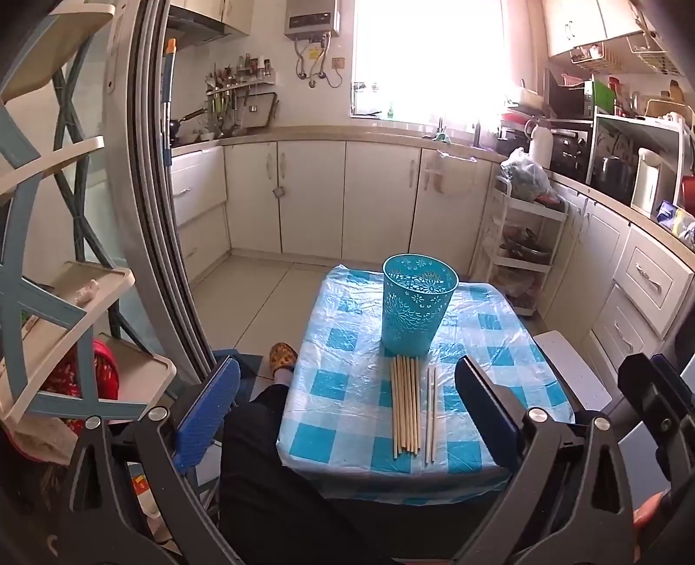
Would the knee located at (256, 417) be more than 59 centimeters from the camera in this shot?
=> no
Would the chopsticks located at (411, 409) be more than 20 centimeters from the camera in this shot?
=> yes
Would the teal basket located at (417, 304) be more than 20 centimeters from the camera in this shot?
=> yes
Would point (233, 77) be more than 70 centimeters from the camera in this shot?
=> yes
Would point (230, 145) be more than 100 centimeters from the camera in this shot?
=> yes
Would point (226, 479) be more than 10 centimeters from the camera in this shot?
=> yes
